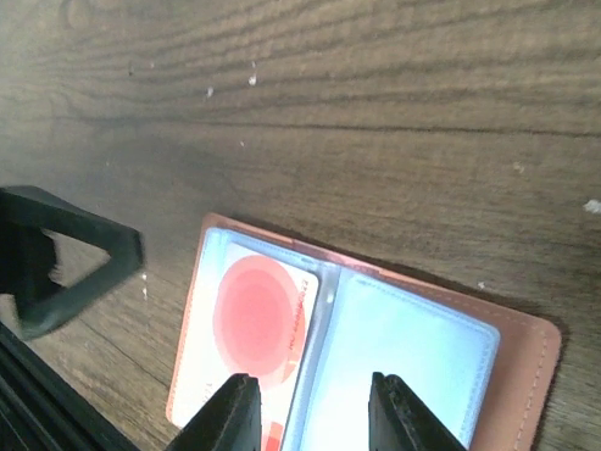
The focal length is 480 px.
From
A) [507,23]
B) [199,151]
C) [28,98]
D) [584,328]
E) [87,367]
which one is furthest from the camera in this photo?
[28,98]

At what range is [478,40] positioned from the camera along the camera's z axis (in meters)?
0.152

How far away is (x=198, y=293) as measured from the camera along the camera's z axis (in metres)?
0.219

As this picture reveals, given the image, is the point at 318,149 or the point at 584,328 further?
the point at 318,149

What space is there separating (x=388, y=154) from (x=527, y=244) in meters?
0.058

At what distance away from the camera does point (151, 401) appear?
25.5cm

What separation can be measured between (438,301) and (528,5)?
0.309ft

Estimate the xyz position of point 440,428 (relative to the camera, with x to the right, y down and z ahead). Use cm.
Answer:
(2.1, 3.0, 6.9)

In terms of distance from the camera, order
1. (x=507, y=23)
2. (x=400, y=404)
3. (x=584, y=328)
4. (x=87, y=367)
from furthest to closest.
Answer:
(x=87, y=367), (x=507, y=23), (x=584, y=328), (x=400, y=404)

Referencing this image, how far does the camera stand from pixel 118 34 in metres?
0.329

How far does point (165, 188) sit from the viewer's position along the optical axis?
268 millimetres

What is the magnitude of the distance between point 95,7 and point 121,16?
4.8cm

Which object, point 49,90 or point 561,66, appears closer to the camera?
point 561,66

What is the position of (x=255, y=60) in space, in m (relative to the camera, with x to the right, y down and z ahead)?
(-0.021, -0.078, 0.227)

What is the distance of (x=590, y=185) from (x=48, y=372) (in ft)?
1.220

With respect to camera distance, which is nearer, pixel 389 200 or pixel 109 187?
pixel 389 200

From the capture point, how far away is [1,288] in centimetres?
20.4

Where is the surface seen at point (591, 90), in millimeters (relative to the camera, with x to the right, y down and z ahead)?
(80, -37, 128)

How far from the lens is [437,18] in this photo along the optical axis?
0.536 ft

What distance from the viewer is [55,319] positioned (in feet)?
0.633

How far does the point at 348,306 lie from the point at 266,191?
7.2 cm

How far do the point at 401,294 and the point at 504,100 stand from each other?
0.067 metres

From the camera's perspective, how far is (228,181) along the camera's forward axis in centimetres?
23.0
